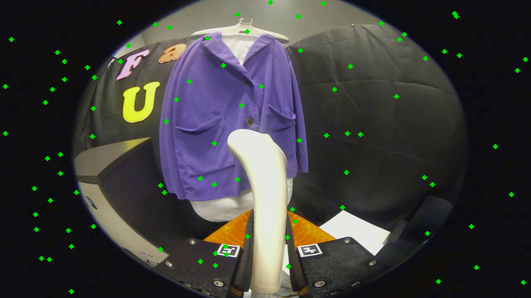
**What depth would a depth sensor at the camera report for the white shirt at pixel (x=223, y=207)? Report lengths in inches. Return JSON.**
{"value_in": 13.9}

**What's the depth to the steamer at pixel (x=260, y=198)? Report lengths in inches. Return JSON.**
{"value_in": 4.9}

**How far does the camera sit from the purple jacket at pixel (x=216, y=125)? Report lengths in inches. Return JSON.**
{"value_in": 11.7}

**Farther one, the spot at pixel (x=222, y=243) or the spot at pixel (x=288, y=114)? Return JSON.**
{"value": "spot at pixel (x=288, y=114)"}

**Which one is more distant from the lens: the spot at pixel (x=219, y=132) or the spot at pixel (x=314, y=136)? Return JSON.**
{"value": "spot at pixel (x=314, y=136)"}

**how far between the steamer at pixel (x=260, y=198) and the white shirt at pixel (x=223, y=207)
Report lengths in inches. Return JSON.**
{"value_in": 11.4}

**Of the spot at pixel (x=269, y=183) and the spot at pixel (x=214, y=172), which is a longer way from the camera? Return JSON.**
{"value": "spot at pixel (x=214, y=172)"}

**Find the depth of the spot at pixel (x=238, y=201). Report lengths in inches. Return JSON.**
{"value_in": 14.2}

